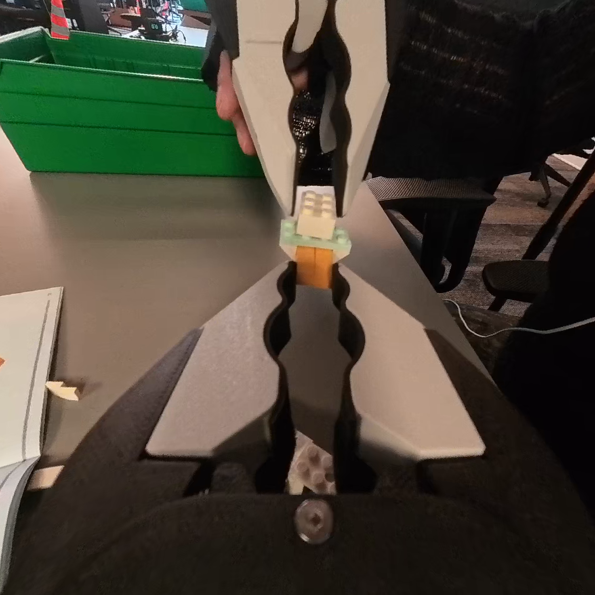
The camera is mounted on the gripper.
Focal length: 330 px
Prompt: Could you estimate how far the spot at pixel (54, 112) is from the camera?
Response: About 32.8cm.

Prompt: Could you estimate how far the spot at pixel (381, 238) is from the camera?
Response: About 33.8cm.

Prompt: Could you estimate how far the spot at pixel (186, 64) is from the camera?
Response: About 48.1cm.

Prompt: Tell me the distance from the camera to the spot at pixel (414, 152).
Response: About 30.1cm.

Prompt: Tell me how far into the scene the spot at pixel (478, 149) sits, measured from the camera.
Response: About 29.9cm.

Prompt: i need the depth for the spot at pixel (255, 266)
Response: About 28.5cm.

